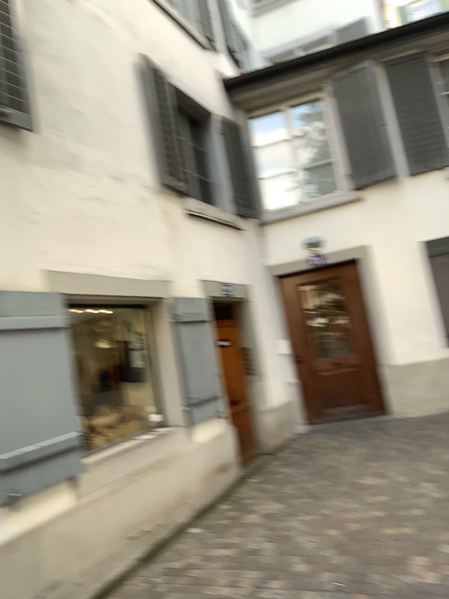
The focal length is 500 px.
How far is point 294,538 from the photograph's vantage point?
3.59 meters

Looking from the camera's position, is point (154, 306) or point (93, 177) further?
point (154, 306)

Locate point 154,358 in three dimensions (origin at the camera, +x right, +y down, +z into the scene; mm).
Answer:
(-676, 573, 4762)

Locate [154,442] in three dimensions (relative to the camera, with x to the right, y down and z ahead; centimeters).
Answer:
(-57, 117, 405)

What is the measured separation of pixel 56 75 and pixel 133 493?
3.26 meters

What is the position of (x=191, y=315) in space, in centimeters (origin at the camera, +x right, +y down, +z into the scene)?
(-33, 18, 486)

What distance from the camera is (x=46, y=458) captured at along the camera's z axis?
10.00 ft

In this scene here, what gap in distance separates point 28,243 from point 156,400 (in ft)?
6.84

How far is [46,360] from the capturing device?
10.4 feet

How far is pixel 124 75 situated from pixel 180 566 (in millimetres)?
4283

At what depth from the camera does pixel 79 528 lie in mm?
3195

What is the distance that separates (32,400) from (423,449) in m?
3.80

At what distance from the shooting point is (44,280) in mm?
3375

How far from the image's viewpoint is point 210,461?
15.7 ft

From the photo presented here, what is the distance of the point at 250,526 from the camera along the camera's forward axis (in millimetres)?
3973

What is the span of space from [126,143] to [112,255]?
1.19 meters

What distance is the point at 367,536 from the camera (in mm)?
3383

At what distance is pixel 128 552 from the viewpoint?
3.55 m

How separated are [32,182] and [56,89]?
0.90 metres
